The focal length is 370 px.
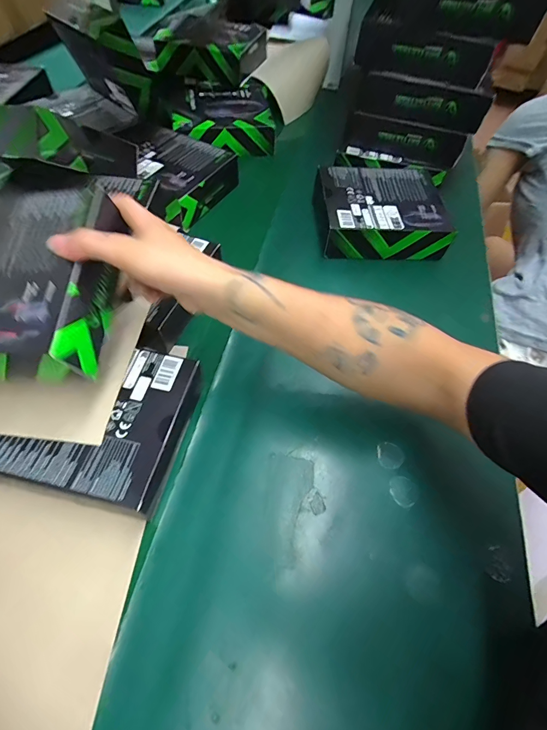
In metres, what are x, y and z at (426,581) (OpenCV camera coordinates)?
(0.140, 0.198, 0.338)

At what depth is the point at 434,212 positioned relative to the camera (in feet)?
1.76

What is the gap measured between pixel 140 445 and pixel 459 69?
2.276 ft

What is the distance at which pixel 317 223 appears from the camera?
21.80 inches

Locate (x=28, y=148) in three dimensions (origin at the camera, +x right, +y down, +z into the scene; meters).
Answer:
(-0.274, -0.242, 0.412)

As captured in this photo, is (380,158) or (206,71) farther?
(206,71)

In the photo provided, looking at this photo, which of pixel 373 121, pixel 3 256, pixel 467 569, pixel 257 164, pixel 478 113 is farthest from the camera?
pixel 257 164

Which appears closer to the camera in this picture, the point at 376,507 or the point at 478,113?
the point at 376,507

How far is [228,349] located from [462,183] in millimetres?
520

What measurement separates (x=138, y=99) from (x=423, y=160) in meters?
0.49

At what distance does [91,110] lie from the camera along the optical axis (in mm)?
658

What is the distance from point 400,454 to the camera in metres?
0.40

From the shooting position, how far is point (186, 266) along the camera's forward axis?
303mm

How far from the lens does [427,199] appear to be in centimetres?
55.4

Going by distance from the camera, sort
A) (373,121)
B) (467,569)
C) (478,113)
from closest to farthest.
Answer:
1. (467,569)
2. (478,113)
3. (373,121)

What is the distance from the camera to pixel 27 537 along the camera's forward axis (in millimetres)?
349

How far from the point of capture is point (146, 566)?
327mm

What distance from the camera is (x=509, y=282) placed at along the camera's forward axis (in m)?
0.65

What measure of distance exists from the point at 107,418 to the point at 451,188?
24.72 inches

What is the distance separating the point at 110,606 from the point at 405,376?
32.8 centimetres

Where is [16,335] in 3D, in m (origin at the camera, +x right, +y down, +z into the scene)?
(-0.189, -0.022, 0.271)

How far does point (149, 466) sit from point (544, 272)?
66.5 centimetres
